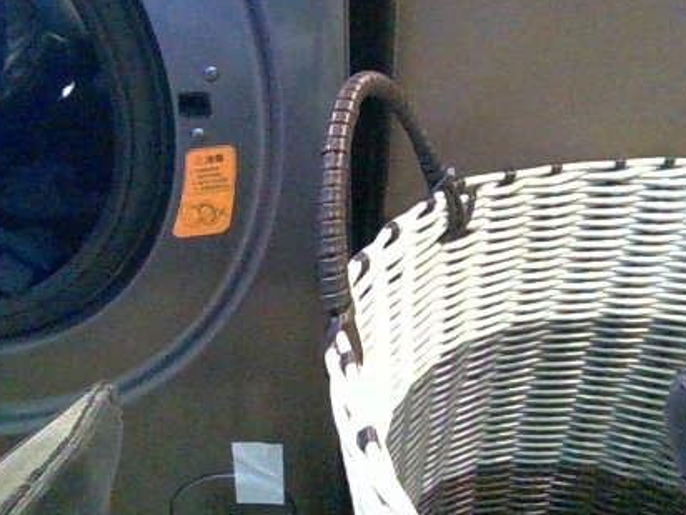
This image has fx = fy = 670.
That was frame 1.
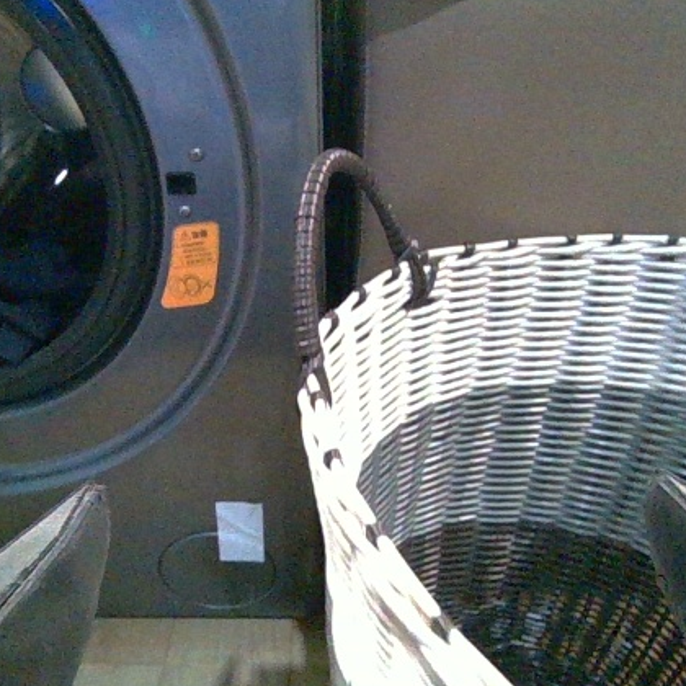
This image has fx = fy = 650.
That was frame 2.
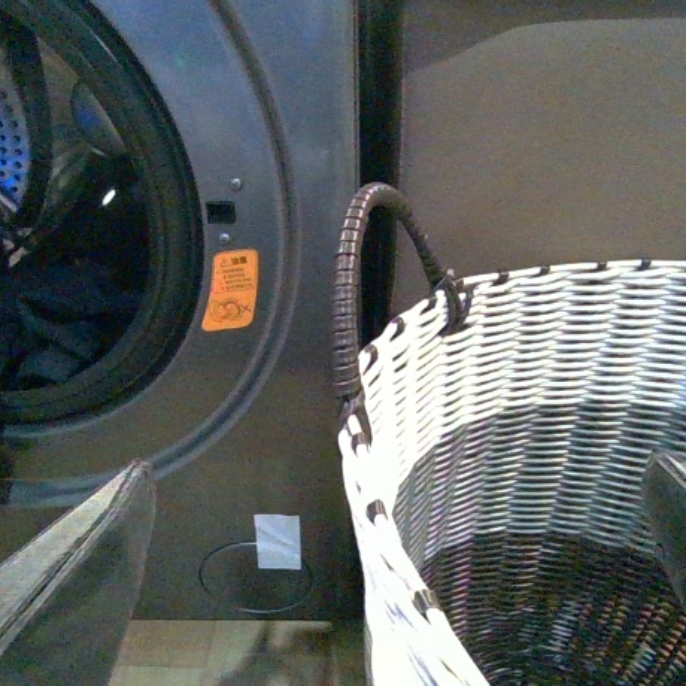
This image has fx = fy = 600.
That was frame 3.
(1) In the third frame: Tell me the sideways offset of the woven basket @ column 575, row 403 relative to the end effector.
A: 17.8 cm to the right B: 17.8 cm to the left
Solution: A
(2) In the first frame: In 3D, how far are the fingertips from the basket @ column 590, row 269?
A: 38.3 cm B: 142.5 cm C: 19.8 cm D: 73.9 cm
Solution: A
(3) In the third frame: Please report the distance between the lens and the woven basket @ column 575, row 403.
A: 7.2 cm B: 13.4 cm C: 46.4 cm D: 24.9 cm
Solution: C
